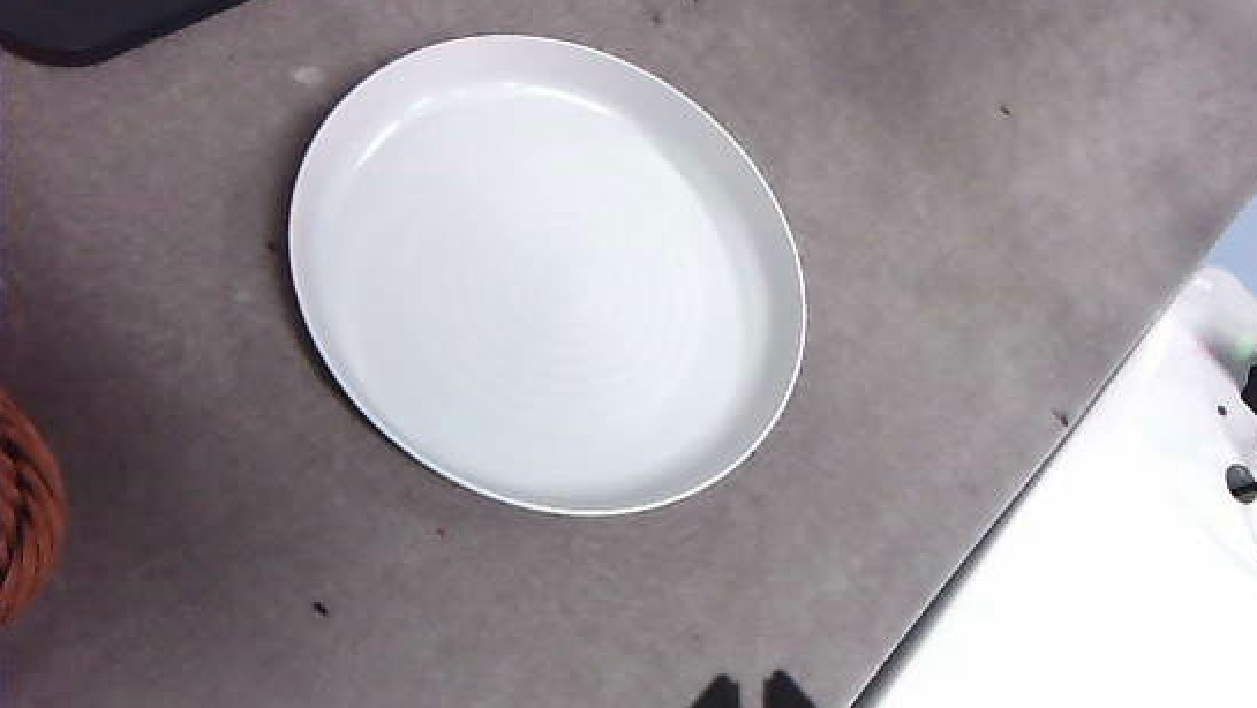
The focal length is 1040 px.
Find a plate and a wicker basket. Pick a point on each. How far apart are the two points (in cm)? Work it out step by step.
Plate: pixel (543, 261), depth ~ 39.0 cm
Wicker basket: pixel (31, 487), depth ~ 25.1 cm
Gap across the image ~ 12.3 cm
Depth gap = 39.0 - 25.1 = 13.9 cm
Straight-line distance = sqrt(gap across the image**2 + depth gap**2) = sqrt(12.3**2 + 13.9**2) = 18.6 cm
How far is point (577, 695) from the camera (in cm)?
35.2
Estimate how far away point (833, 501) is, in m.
0.417
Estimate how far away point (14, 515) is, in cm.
24.7
